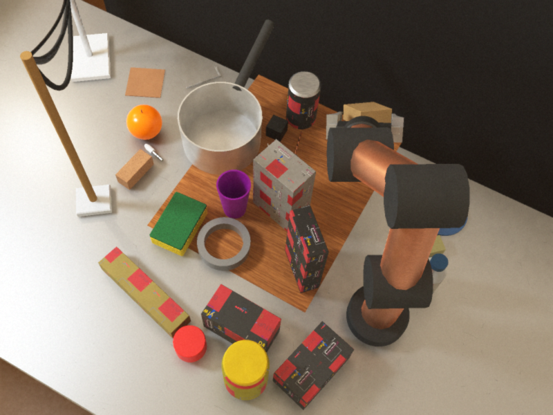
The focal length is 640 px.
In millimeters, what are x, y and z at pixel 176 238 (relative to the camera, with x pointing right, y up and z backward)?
(-191, -59, -1216)

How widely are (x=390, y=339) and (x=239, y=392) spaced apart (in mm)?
289

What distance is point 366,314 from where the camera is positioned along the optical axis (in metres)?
1.136

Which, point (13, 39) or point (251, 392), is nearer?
point (251, 392)

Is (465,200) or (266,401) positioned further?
(266,401)

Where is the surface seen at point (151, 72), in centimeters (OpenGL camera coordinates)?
(-28.3, 30.5, -143.8)

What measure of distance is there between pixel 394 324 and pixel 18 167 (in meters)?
0.819

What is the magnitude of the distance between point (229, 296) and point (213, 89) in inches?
17.95

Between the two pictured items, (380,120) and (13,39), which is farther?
(13,39)

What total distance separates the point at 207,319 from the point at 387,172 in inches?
17.43

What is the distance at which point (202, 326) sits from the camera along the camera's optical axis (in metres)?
1.177

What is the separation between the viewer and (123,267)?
3.891ft

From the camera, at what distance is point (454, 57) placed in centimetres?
145.5

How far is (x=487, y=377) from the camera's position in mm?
1153

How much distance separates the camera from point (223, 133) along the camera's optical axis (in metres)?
1.368

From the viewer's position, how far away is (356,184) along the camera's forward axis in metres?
1.326

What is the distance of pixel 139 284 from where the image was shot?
3.844 feet
